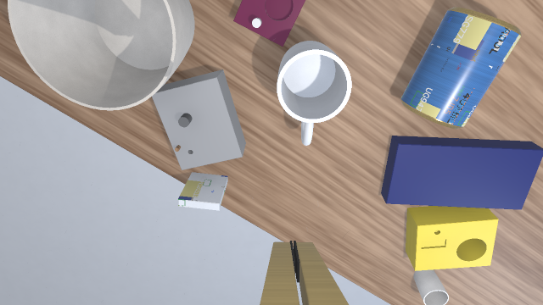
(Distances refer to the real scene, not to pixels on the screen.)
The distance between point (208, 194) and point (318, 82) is 193 millimeters.
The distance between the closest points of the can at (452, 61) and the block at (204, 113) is 195 millimeters.
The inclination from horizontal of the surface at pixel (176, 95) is 0°.
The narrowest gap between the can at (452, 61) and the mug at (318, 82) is 71 millimeters.
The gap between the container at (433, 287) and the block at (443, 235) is 34 millimeters.
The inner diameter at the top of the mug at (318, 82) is 65 millimeters.
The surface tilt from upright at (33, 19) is 4°.
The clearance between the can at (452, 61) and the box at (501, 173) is 31 millimeters.
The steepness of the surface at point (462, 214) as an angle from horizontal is 90°.
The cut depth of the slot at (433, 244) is 3 millimeters.
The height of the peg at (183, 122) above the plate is 14 millimeters.
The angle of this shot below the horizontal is 65°.
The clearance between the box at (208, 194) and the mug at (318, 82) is 122 millimeters.
